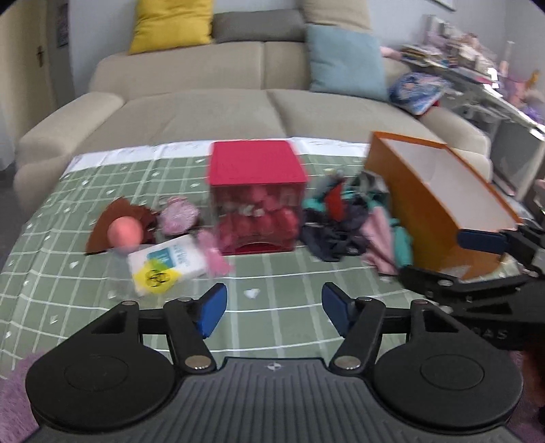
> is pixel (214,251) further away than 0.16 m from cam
yes
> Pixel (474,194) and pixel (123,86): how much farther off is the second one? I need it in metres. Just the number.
0.613
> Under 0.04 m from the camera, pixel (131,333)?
no
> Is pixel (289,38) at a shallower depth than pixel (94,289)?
no
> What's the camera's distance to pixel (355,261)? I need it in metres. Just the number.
0.357
